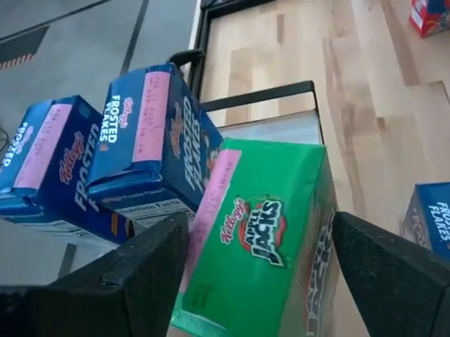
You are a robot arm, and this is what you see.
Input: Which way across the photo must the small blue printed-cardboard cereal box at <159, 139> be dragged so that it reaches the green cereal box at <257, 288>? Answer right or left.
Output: Right
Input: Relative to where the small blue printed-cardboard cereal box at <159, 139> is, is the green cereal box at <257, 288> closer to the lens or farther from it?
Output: Closer
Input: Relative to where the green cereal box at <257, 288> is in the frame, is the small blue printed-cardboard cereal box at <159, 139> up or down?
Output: Up
